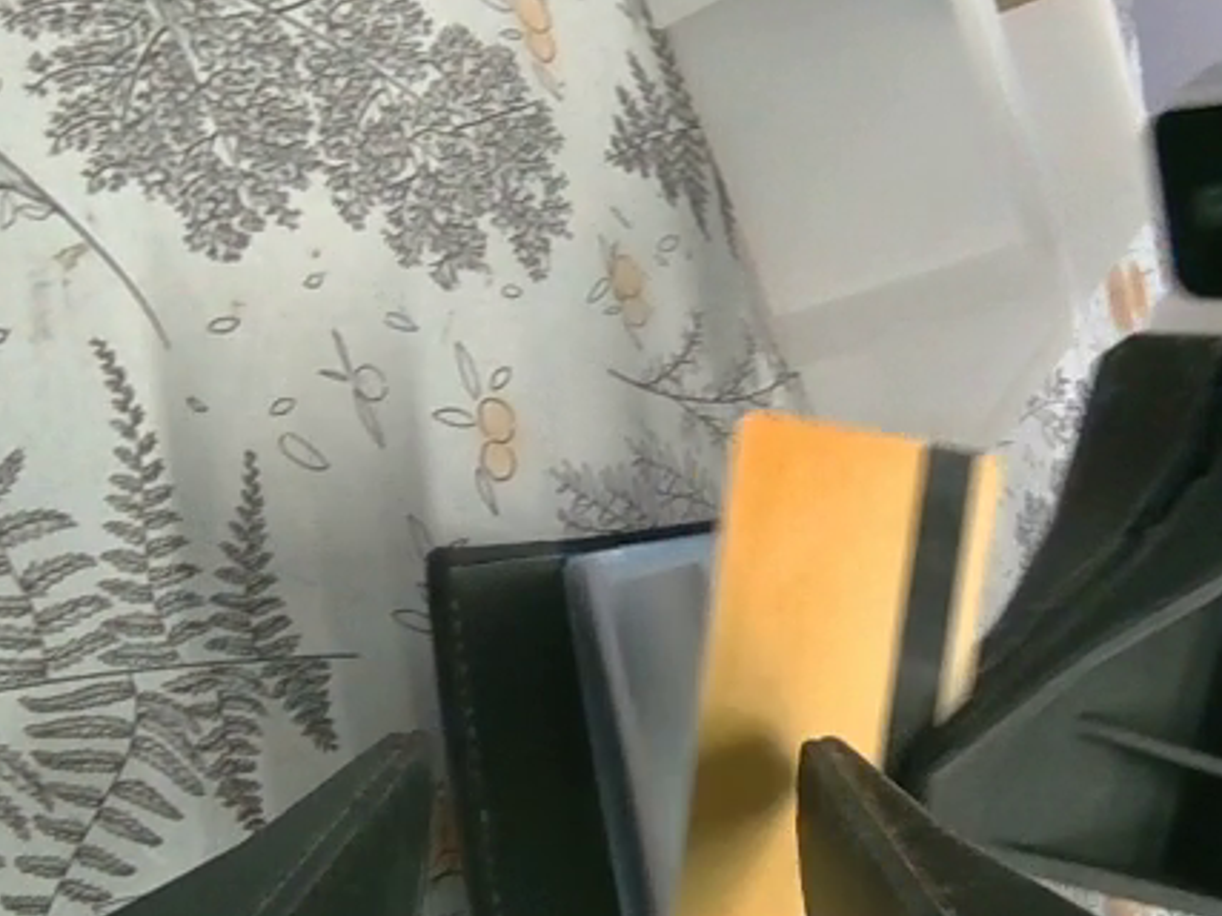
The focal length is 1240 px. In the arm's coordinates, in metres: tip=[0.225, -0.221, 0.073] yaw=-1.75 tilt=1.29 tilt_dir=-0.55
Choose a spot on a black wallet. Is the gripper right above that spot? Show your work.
Black wallet: at (499, 591)
Where the gripper would land: (618, 760)
Gap right in the picture: about 0.005 m (as if seen from straight overhead; perspective puts the point's pixel left of the landing spot)
Gap up in the picture: about 0.026 m
Picture right, in the arm's axes = (cos(yaw), sin(yaw)) = (cos(-1.75), sin(-1.75)) = (-0.178, -0.984)
Picture up, in the arm's axes = (-sin(yaw), cos(yaw)) = (0.984, -0.178)
Move = gap right * picture right + gap up * picture up = 0.005 * (-0.178, -0.984) + 0.026 * (0.984, -0.178) = (0.025, -0.010) m
Goal = tip + move = (0.225, -0.221) + (0.025, -0.010) = (0.250, -0.231) m
Length of the move = sqrt(0.025^2 + (-0.010)^2) = 0.027 m
Lined up (within 0.02 m)? 0.027 >= 0.02, so no
